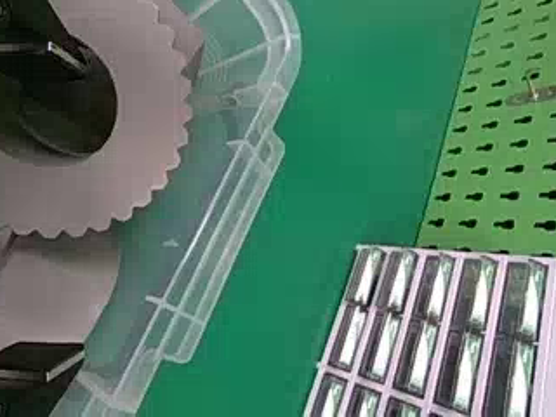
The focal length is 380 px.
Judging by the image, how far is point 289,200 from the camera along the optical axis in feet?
1.402

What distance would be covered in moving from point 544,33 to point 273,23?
0.713 meters

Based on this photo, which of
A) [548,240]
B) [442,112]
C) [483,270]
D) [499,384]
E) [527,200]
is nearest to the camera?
[499,384]

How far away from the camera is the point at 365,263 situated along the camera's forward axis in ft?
1.552

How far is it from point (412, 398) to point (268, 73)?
33.2cm

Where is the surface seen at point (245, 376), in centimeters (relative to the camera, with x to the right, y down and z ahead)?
(-3.3, 17.1, 37.9)

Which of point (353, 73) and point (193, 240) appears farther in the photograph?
point (353, 73)

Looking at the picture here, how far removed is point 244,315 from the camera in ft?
1.249

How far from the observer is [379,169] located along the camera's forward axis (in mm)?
558

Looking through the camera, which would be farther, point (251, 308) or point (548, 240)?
point (548, 240)

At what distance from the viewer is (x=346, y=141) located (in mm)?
504

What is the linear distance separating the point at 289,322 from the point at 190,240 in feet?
0.894

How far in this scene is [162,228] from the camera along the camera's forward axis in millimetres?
208

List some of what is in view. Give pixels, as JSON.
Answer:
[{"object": "gear", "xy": [129, 164]}]

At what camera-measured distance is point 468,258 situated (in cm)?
41.1

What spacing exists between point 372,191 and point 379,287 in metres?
0.151

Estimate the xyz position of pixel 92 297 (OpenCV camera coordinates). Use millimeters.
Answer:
(-92, 45, 183)

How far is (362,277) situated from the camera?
18.33 inches
